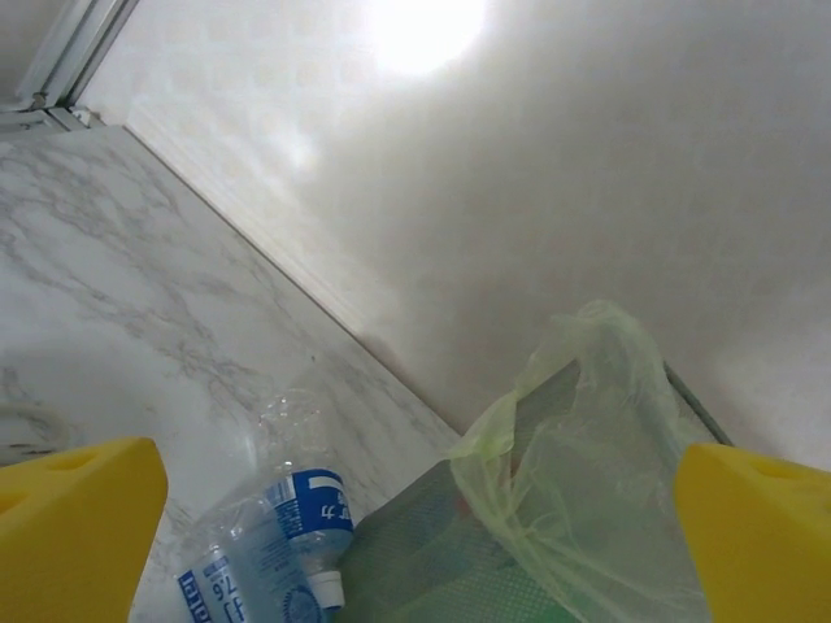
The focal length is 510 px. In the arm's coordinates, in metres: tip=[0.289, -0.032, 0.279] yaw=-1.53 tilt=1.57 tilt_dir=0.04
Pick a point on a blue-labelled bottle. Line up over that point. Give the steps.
Blue-labelled bottle: at (307, 496)
Where the gripper would land: below the image
Gap right in the image ≈ 0.098 m
Gap up in the image ≈ 0.176 m
Image right, in the arm's axes = (cos(yaw), sin(yaw)) = (cos(-1.53), sin(-1.53)) = (0.041, -0.999)
Image up, in the arm's axes = (-sin(yaw), cos(yaw)) = (0.999, 0.041)
Move = gap right × image right + gap up × image up = 0.098 × (0.041, -0.999) + 0.176 × (0.999, 0.041) = (0.180, -0.091) m
Goal = tip + move = (0.289, -0.032) + (0.180, -0.091) = (0.469, -0.123) m
Length of the move = √(0.180² + (-0.091)²) = 0.202 m
Lined up already (within 0.02 m)? 0.202 ≥ 0.02, so no
